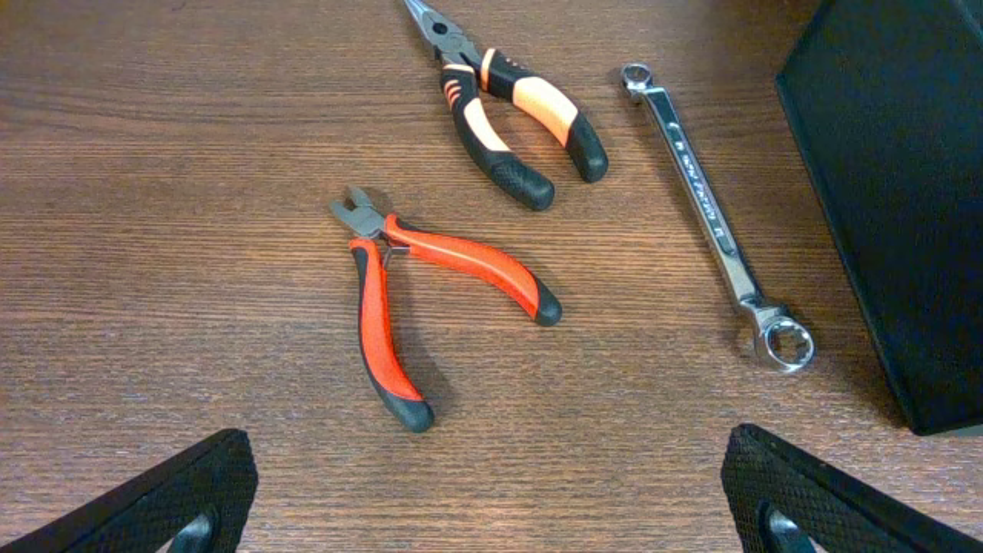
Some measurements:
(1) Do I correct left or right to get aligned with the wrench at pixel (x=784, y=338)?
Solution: right
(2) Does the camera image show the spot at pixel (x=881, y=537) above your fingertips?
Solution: no
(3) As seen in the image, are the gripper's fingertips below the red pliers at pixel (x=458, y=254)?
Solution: yes
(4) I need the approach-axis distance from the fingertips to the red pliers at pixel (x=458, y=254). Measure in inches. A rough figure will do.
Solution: 4 inches
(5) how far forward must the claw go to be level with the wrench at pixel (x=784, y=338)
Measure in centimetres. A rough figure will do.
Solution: 9 centimetres
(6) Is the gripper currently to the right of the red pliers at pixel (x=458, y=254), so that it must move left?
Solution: yes
